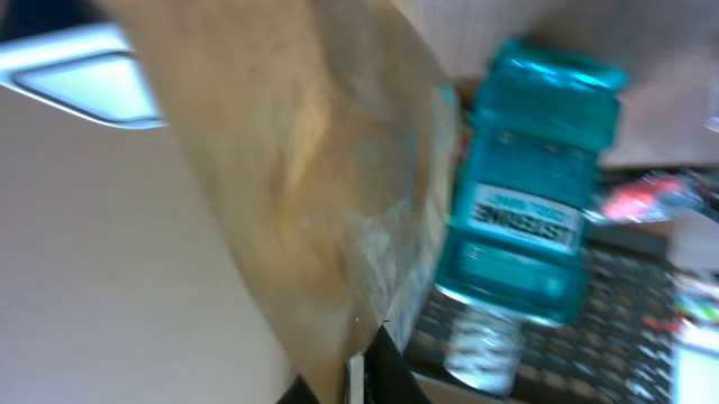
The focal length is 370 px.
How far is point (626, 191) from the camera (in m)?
0.30
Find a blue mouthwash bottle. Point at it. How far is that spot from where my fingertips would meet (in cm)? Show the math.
Where the fingertips would meet: at (355, 334), depth ~ 9.5 cm
Blue mouthwash bottle: at (545, 112), depth ~ 18.9 cm
Ahead = object depth - fingertip depth = 18.9 - 9.5 = 9.4 cm
Right of the fingertips ~ 9.9 cm
Down from the fingertips ~ -8.1 cm
Total distance = sqrt(ahead**2 + right**2 + down**2) = sqrt(9.4**2 + 9.9**2 + (-8.1)**2) = 15.9 cm
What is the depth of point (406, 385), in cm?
6.0
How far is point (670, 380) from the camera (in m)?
0.47
